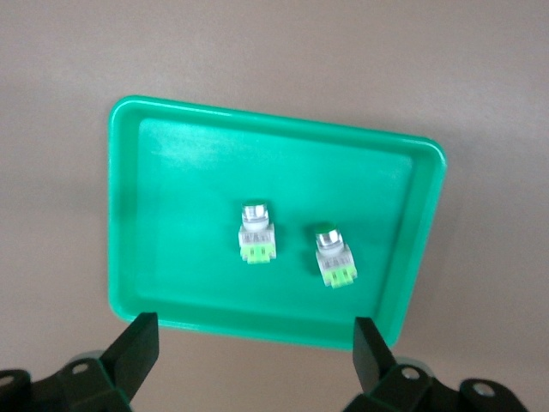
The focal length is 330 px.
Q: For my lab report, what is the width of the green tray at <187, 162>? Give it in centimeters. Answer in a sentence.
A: The true width of the green tray at <187, 162> is 33.8 cm.
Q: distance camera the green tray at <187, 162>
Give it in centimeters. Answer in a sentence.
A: Seen from the camera, the green tray at <187, 162> lies at a depth of 35.4 cm.
